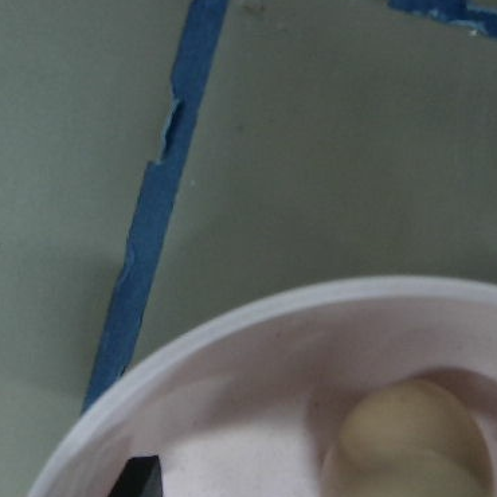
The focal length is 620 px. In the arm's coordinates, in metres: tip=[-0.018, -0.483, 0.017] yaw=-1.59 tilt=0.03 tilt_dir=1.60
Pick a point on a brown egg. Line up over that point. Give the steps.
Brown egg: at (407, 473)
Where the gripper would land: (347, 469)
Error right in the image: about 0.013 m
Error up in the image: about 0.006 m
Image right, in the arm's axes = (cos(yaw), sin(yaw)) = (cos(-1.59), sin(-1.59)) = (-0.019, -1.000)
Image up, in the arm's axes = (-sin(yaw), cos(yaw)) = (1.000, -0.019)
Move = error right * image right + error up * image up = 0.013 * (-0.019, -1.000) + 0.006 * (1.000, -0.019) = (0.006, -0.013) m
Goal = tip + move = (-0.018, -0.483) + (0.006, -0.013) = (-0.012, -0.496) m
Distance to move = sqrt(0.006^2 + (-0.013)^2) = 0.014 m
Lined up before moving (within 0.02 m)? 0.014 < 0.02, so yes
